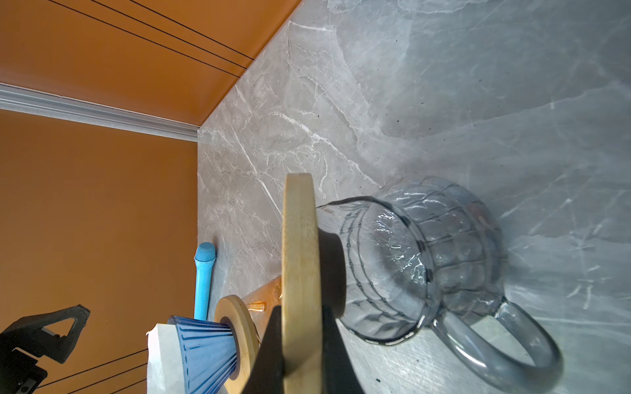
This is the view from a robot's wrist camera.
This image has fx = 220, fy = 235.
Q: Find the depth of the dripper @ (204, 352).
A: 206 millimetres
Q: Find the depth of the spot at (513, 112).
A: 152 millimetres
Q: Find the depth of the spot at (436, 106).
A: 189 millimetres
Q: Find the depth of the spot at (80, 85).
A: 531 millimetres
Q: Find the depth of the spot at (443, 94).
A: 186 millimetres
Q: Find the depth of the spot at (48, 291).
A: 527 millimetres
